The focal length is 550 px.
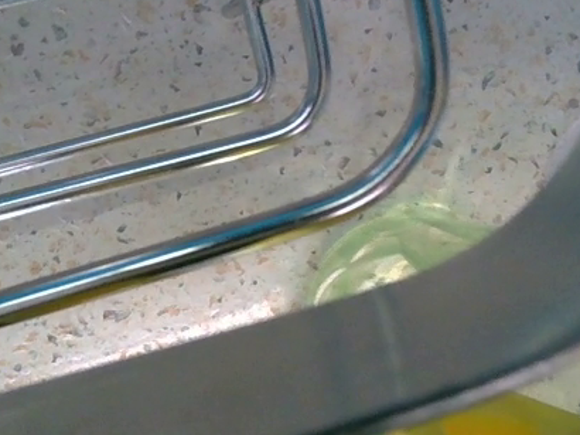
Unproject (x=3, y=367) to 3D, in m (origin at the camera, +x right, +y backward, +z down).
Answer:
(-0.070, -0.138, 0.037)

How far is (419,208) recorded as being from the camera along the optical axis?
5.80 inches

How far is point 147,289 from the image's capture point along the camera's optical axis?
0.14 m

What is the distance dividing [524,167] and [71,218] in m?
0.12

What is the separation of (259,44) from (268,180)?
0.109 ft

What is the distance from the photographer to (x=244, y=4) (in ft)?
0.42

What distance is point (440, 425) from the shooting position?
0.228 ft

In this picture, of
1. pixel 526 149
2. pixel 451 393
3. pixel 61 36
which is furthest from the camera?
pixel 526 149

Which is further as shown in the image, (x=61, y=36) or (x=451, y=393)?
(x=61, y=36)

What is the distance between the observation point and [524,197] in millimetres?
151

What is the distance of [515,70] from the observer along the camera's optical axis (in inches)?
5.62

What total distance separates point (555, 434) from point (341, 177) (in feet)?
0.28

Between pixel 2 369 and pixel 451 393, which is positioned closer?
pixel 451 393

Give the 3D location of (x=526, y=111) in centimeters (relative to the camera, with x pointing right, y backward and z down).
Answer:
(6.4, -14.6, -2.9)

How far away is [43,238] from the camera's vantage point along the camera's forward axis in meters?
0.13

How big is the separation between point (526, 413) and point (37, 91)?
11.6cm

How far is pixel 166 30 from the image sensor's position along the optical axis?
12.6cm
